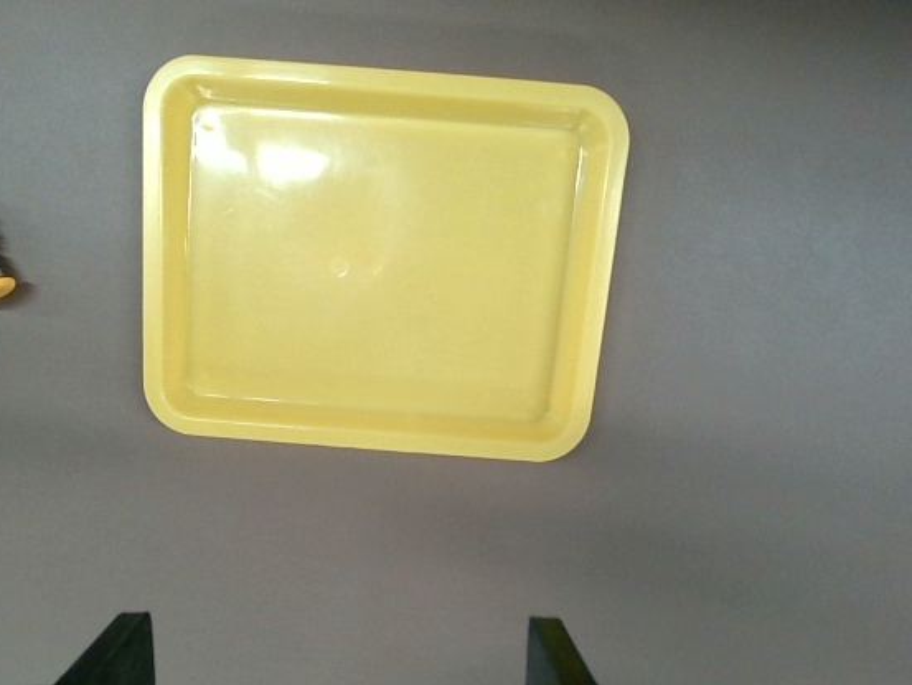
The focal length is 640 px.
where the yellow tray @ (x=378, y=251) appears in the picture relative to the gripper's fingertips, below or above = above
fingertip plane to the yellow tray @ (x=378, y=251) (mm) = 328
